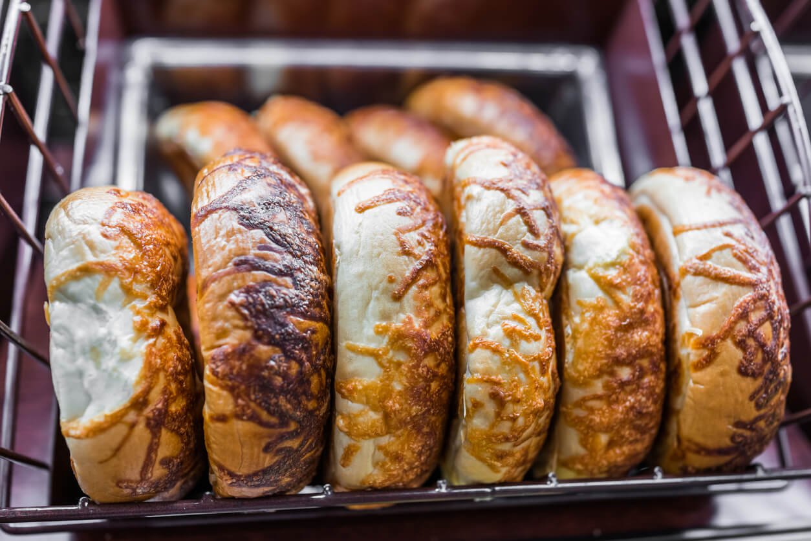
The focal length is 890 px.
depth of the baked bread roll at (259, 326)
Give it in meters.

0.28 m

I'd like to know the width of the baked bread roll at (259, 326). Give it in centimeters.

4 cm

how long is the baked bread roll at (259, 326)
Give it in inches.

4 in

